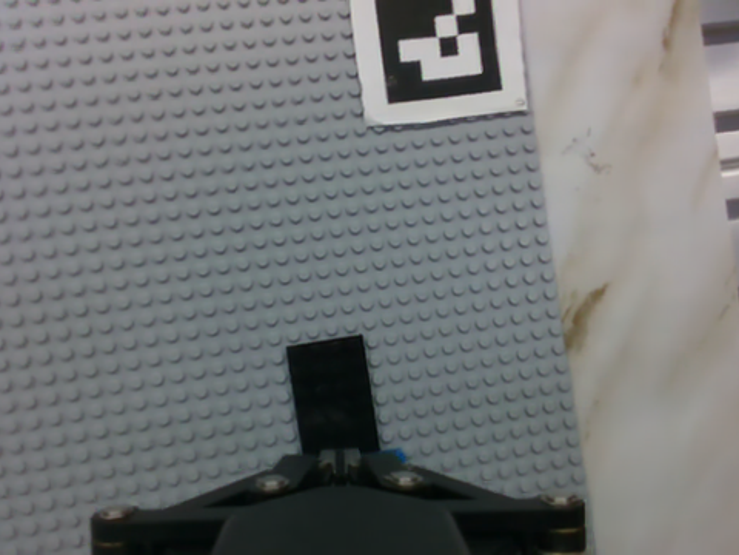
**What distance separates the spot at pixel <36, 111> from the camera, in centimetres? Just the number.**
26.6

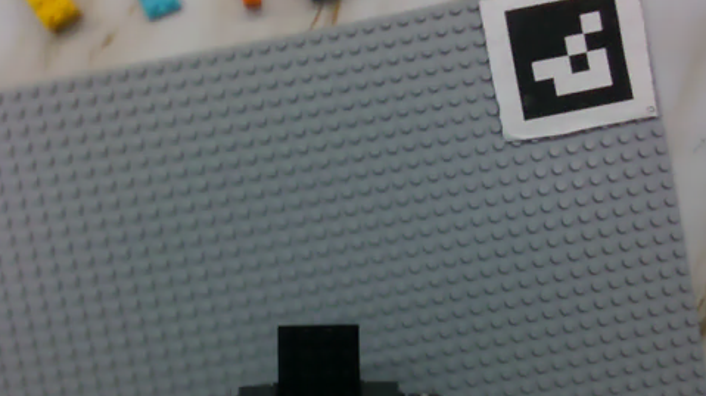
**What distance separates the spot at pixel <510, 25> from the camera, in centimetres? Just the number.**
30.4

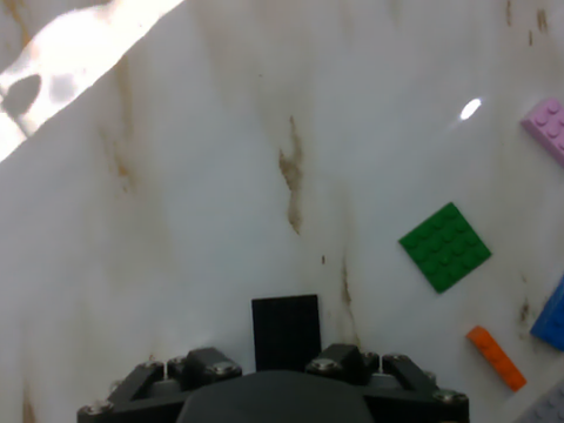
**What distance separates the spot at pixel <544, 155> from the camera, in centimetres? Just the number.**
26.2

